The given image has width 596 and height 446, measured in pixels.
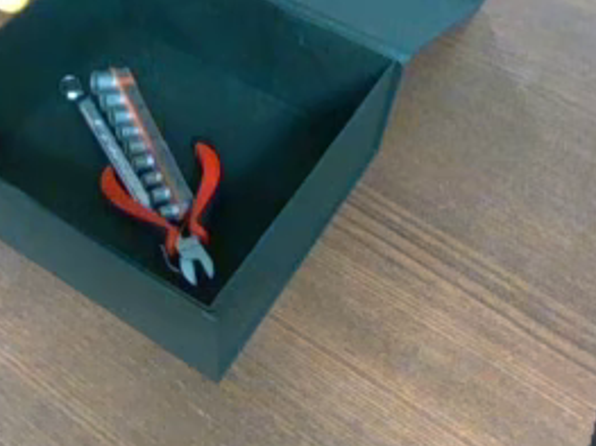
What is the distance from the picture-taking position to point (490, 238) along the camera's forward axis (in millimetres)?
441

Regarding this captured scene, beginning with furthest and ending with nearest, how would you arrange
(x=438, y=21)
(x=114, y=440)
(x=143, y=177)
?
1. (x=438, y=21)
2. (x=143, y=177)
3. (x=114, y=440)

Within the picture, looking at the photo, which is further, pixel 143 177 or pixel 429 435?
pixel 143 177

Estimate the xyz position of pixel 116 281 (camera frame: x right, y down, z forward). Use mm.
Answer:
(-87, 28, 346)

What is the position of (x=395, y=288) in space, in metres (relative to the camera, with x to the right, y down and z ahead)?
(0.053, 0.036, 0.417)

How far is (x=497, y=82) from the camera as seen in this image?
1.669ft

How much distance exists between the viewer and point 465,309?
41.5 cm

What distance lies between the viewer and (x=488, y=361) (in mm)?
401

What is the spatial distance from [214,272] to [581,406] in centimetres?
20.0

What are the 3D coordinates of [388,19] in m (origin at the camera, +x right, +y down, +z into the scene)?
(0.054, -0.123, 0.441)

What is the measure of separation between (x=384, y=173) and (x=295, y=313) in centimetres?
11.1

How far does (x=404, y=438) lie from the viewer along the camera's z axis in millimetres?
375

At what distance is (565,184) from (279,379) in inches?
8.62

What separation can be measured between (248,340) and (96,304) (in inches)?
3.31

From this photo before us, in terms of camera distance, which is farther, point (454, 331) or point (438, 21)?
point (438, 21)

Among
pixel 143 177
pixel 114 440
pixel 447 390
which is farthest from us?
pixel 143 177

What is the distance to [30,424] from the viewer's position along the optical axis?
1.174 feet

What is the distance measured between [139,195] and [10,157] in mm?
90

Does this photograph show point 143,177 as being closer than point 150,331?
No

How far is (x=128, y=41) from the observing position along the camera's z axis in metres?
0.491

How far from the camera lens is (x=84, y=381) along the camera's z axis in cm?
37.2

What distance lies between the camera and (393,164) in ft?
1.520

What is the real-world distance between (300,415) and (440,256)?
12.4cm
